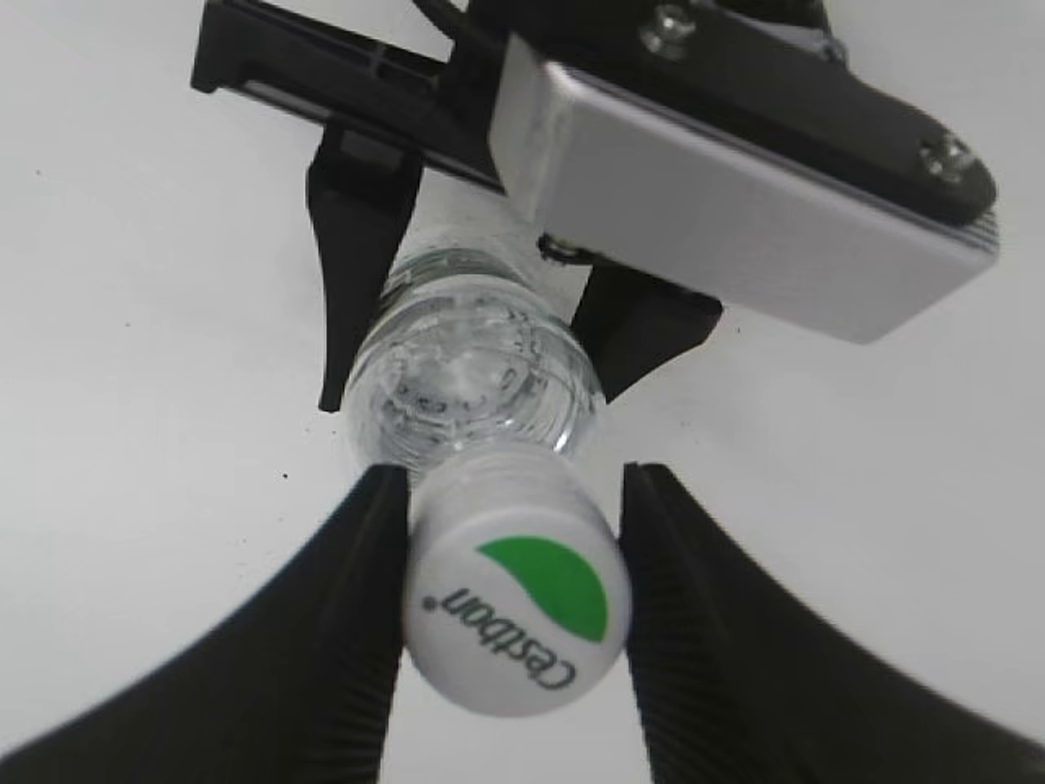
The true width of the white cap is 0.03 meters.
The estimated distance from the bottle @ (451, 384) to the white cap @ (516, 600) is 0.07 meters.
The distance between the camera and the white cap comes out to 0.10 meters.
The bottle @ (451, 384) sits 0.16 meters from the camera.
